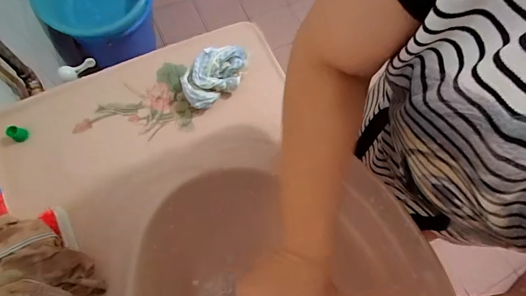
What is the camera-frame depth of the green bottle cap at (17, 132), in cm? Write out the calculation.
Edges: (5, 130), (28, 137)
Physical span across the view ~ 3.3 cm
Span in pixels = sqrt((28 - 5)**2 + (137 - 130)**2) = 24 px
Focal length ~ 320 px
Distance from the camera = focal length * physical span / span in pixels = 320 * 3.3 / 24 = 44.0 cm
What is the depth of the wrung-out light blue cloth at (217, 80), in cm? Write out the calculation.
Edges: (180, 77), (241, 77)
Physical span across the view ~ 8.6 cm
Span in pixels = 241 - 180 = 61 px
Distance from the camera = focal length * physical span / span in pixels = 320 * 8.6 / 61 = 45.1 cm
